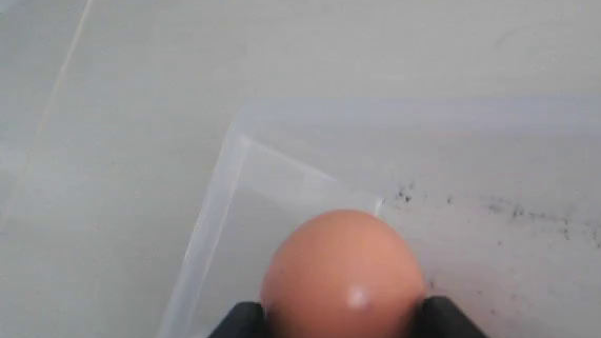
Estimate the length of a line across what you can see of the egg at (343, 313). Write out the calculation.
True size ≈ 3.4 cm
Edges: (262, 302), (411, 324)
Apparent size = √((411 - 262)² + (324 - 302)²) = 151 px
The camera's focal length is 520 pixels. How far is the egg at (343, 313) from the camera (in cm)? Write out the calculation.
Distance = focal length · true size / apparent size = 520 · 3.4 / 151 = 11.7 cm
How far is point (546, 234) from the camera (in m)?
0.136
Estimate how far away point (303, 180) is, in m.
0.210
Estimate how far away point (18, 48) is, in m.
0.639
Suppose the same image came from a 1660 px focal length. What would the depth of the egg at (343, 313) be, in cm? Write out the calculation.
Distance = focal length · true size / apparent size = 1660 · 3.4 / 151 = 37.4 cm
